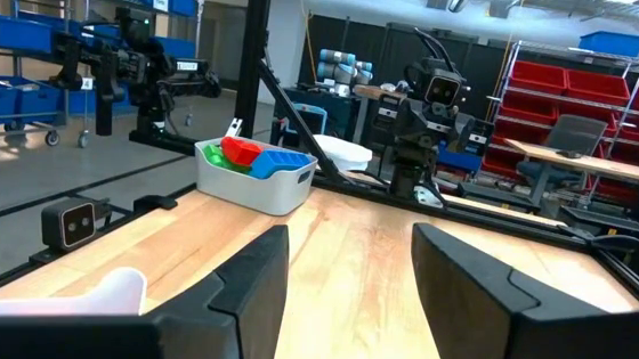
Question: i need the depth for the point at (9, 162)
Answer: 2839 millimeters

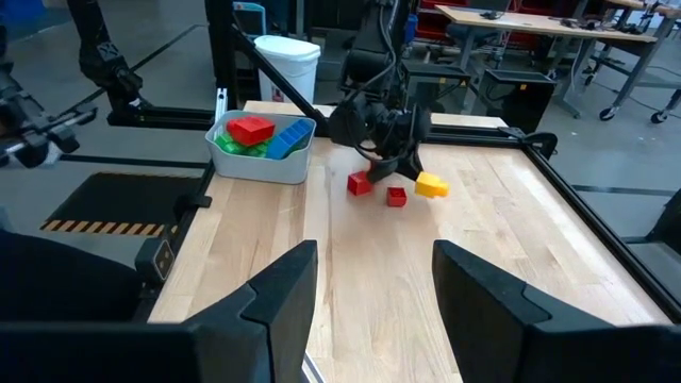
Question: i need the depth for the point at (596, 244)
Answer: 603 millimeters

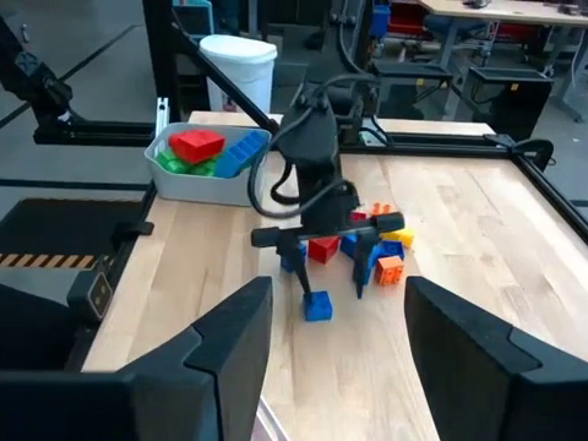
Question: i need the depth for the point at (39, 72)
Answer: 740 millimeters

